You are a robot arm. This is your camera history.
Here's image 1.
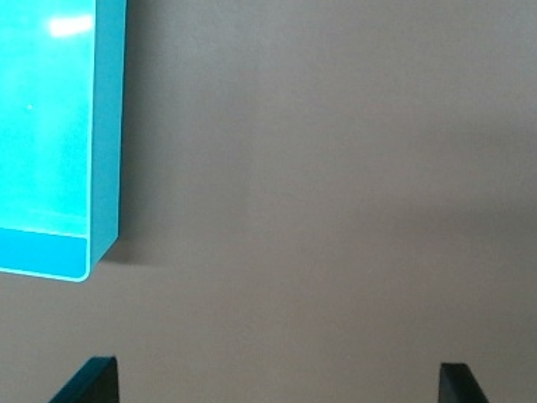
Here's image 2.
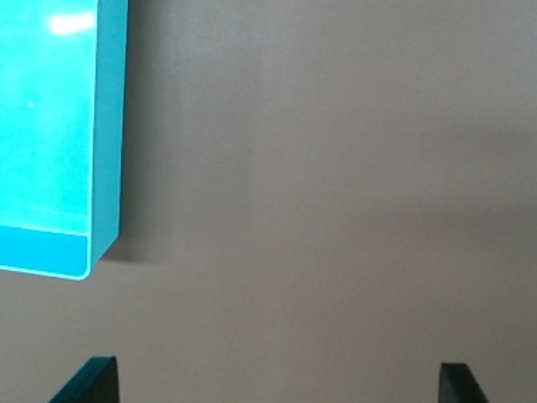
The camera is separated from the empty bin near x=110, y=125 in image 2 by 60.2 cm.
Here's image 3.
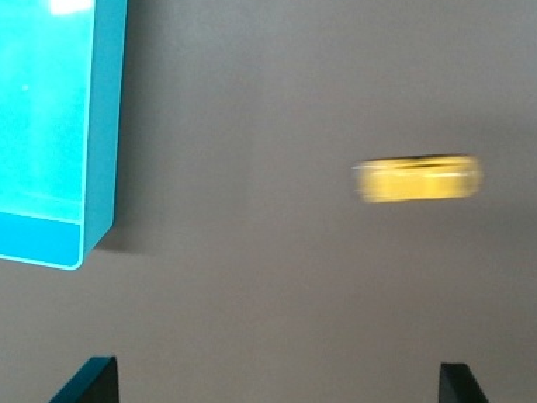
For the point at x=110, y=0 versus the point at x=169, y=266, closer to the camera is the point at x=110, y=0.
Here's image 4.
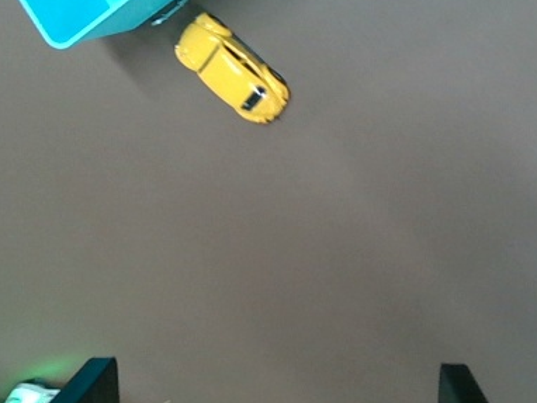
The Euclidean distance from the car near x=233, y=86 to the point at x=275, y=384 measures 31.7 cm.
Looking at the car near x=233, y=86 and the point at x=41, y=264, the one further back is the point at x=41, y=264.
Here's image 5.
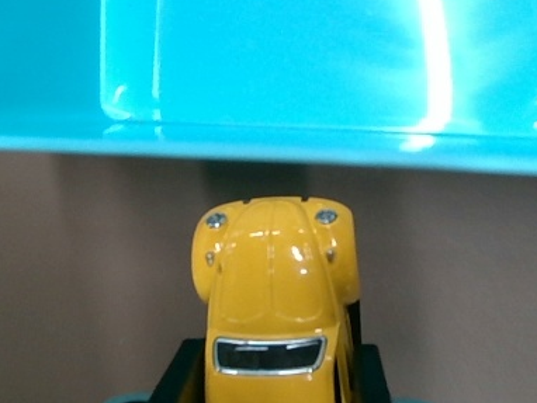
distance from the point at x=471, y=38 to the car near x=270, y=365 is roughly 17.9 cm
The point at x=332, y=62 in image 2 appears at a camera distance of 59.7 cm.
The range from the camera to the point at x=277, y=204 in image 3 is 63.0 cm.
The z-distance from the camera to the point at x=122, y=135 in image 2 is 64.6 cm.
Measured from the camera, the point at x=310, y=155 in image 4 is 49.2 cm away.
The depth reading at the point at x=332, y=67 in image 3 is 58.2 cm.
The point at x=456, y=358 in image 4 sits 51.6 cm from the camera.
